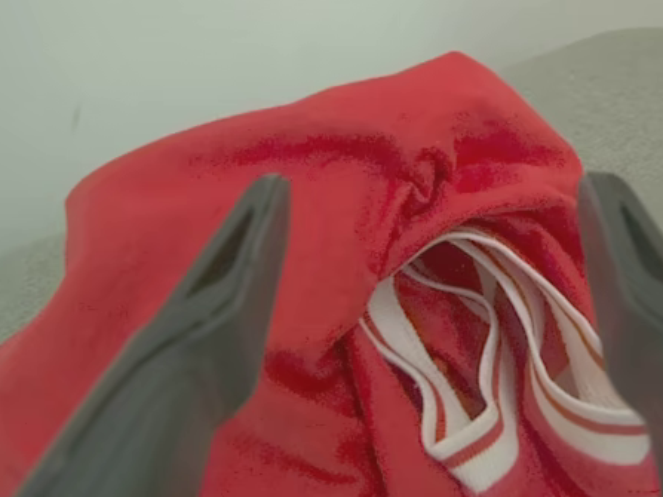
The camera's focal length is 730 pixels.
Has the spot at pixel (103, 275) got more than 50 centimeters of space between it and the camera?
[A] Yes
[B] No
[B]
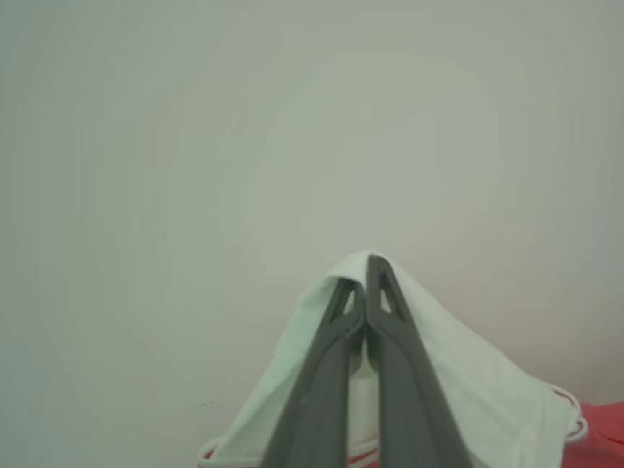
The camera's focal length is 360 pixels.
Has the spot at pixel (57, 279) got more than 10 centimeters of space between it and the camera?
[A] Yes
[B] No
[A]
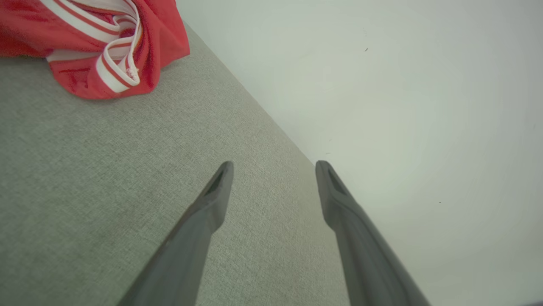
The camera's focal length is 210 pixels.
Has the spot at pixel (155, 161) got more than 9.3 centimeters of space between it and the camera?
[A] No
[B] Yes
[B]
